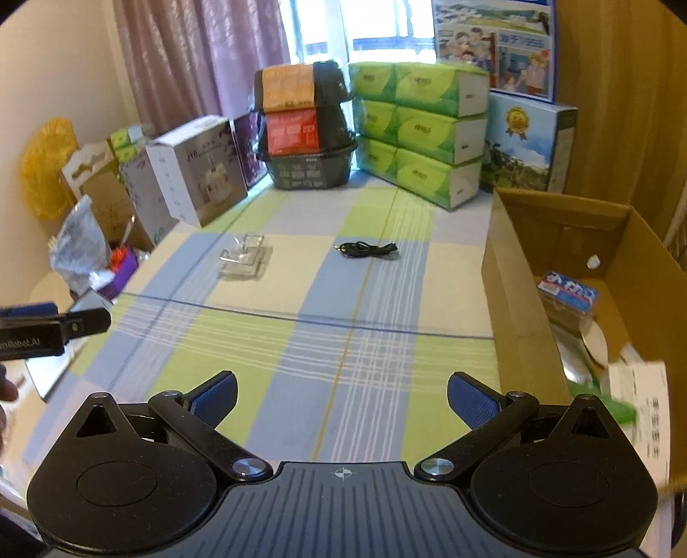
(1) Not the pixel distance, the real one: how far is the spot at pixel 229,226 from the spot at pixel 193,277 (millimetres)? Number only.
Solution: 140
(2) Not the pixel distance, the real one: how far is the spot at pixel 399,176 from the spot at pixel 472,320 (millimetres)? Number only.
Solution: 344
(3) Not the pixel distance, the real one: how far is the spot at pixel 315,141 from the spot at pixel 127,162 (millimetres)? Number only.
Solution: 872
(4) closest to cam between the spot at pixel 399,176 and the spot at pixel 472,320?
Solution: spot at pixel 472,320
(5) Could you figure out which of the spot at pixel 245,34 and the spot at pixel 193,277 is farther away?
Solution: spot at pixel 245,34
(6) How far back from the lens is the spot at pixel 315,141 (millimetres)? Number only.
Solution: 545
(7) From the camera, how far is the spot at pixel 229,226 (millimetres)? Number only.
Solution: 571
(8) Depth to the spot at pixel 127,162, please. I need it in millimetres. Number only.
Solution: 927
